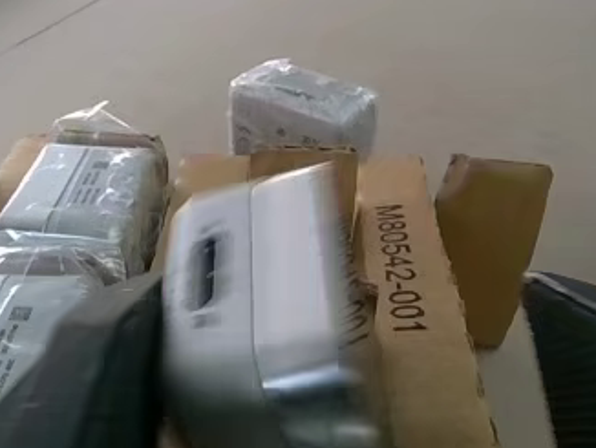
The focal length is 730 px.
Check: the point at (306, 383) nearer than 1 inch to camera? no
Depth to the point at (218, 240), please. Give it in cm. 9.2
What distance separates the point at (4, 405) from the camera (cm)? 7.3
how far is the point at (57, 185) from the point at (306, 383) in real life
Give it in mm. 88
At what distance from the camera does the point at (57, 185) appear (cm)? 14.2
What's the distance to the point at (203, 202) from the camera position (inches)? 4.0
